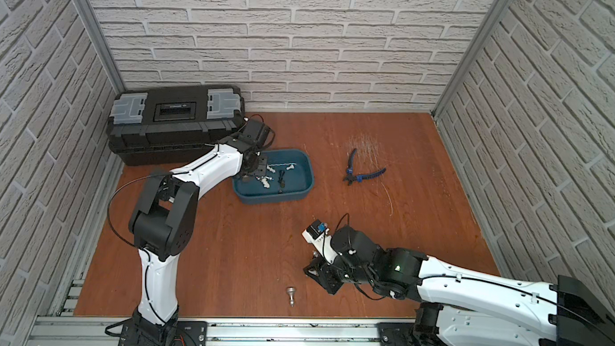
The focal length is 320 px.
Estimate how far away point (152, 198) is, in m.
0.54
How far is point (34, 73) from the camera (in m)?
0.75
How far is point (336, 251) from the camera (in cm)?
61.6
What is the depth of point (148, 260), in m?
0.56
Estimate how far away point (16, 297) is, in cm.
71.4
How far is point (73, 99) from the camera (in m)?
0.91
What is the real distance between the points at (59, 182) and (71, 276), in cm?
27.1
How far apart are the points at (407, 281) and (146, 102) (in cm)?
85.0
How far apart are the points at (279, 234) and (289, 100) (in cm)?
53.3
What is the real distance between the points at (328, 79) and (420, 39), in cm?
31.7
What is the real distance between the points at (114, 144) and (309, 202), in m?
0.62
